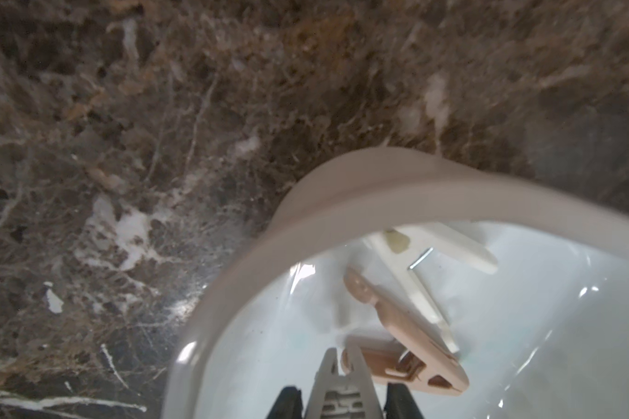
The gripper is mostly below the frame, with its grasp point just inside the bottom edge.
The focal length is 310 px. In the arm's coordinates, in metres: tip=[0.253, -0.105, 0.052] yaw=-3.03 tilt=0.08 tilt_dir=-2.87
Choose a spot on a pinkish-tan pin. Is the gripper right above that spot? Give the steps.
Pinkish-tan pin: pixel (406, 334)
Going straight down, the gripper lands at: (339, 309)
Offset right in the image ≈ 0.027 m
Offset up in the image ≈ -0.005 m
Image right, in the arm's axes = (cos(yaw), sin(yaw)) = (cos(-3.03), sin(-3.03)) = (-0.994, -0.111)
Image up, in the arm's axes = (-sin(yaw), cos(yaw)) = (0.111, -0.994)
Move = offset right × image right + offset up × image up = 0.027 × (-0.994, -0.111) + (-0.005) × (0.111, -0.994) = (-0.027, 0.002) m
New position = tip + move = (0.253, -0.105) + (-0.027, 0.002) = (0.226, -0.103) m
Distance to move = √((-0.027)² + 0.002²) = 0.027 m
Lined up (within 0.02 m)? 0.027 ≥ 0.02, so no
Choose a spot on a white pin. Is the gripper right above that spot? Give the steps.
White pin: pixel (454, 248)
Going straight down, the gripper lands at: (339, 309)
Offset right in the image ≈ 0.040 m
Offset up in the image ≈ 0.034 m
Image right, in the arm's axes = (cos(yaw), sin(yaw)) = (cos(-3.03), sin(-3.03)) = (-0.994, -0.111)
Image up, in the arm's axes = (-sin(yaw), cos(yaw)) = (0.111, -0.994)
Move = offset right × image right + offset up × image up = 0.040 × (-0.994, -0.111) + 0.034 × (0.111, -0.994) = (-0.036, -0.038) m
New position = tip + move = (0.253, -0.105) + (-0.036, -0.038) = (0.217, -0.143) m
Distance to move = √((-0.036)² + (-0.038)²) = 0.052 m
Lined up (within 0.02 m)? 0.052 ≥ 0.02, so no
